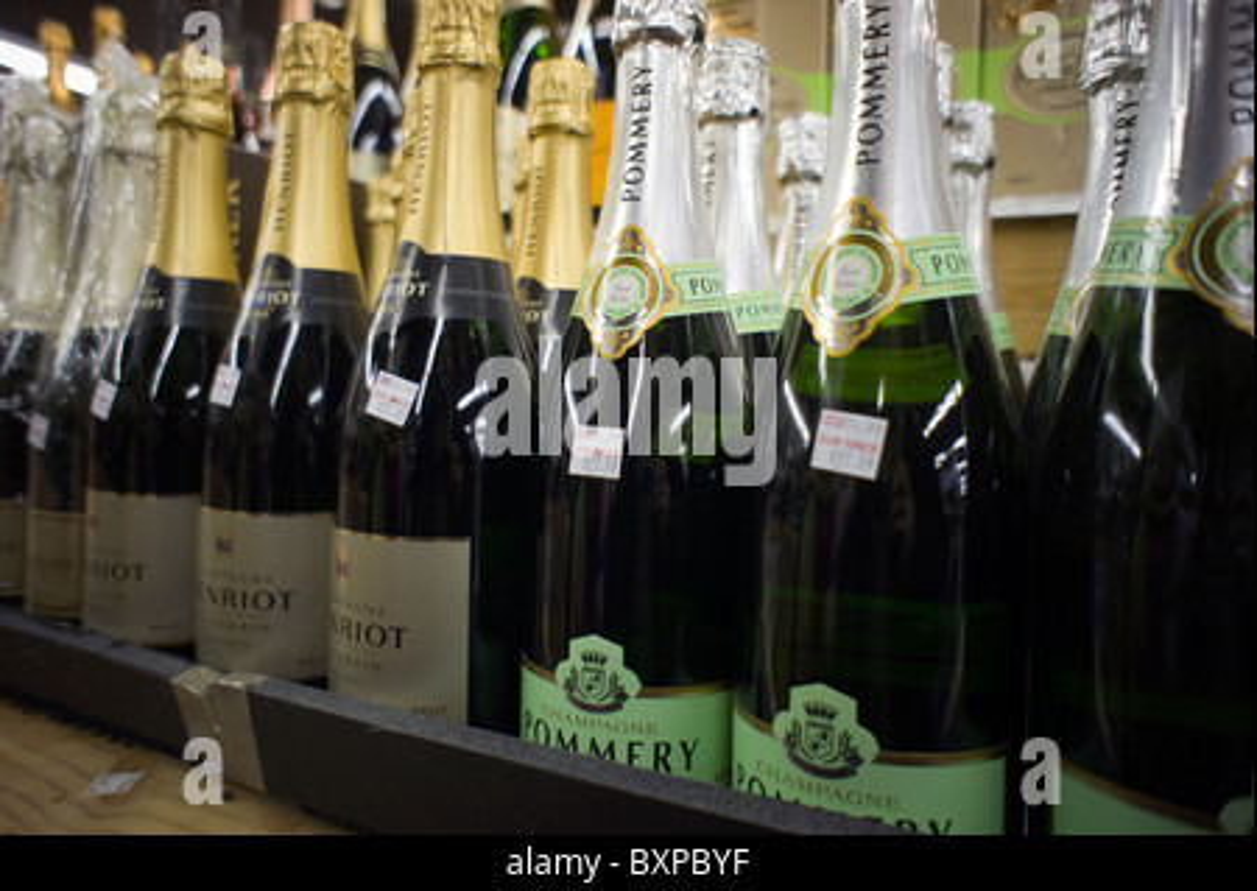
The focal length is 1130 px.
- Is the distance from the camera to the dark glass bottle at x=286, y=386 smaller than the distance from the camera to the bottle neck at x=655, y=155? Format: JSON
- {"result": false}
- What's the z-distance of the crest emblem on label at x=853, y=277 from the camera? In inches, please. Format: JSON
- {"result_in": 15.2}
- Quick one: depth of the bottle label at x=864, y=769? In inches, please. Format: JSON
- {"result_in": 13.3}
- Seen from the camera, which is farther off, pixel x=1149, y=585 or the white price tag at x=850, y=445? Format: JSON
- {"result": "white price tag at x=850, y=445"}
